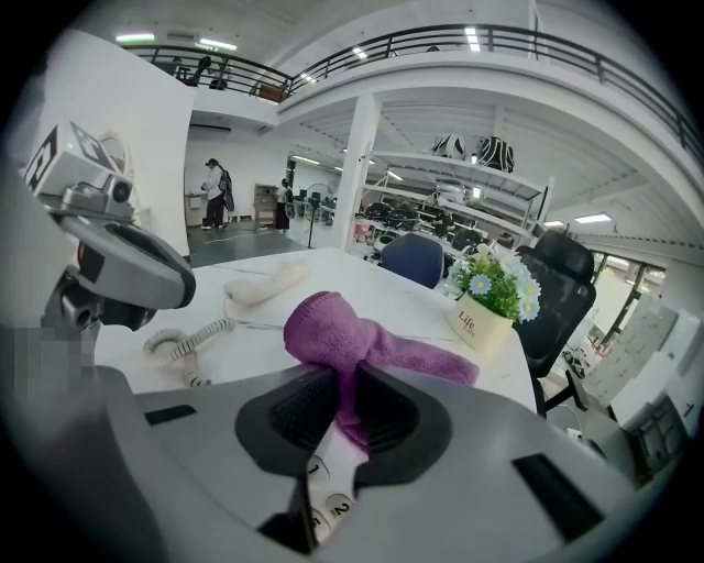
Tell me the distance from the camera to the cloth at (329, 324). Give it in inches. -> roughly 4.2 inches
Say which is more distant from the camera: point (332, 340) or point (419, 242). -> point (419, 242)
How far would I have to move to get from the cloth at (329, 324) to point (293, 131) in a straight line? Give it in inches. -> roughly 198.2 inches
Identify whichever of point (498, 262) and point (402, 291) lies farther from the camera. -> point (402, 291)
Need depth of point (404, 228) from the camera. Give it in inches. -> roughly 68.7 inches
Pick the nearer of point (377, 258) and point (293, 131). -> point (377, 258)
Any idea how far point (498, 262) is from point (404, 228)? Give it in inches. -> roughly 64.8 inches
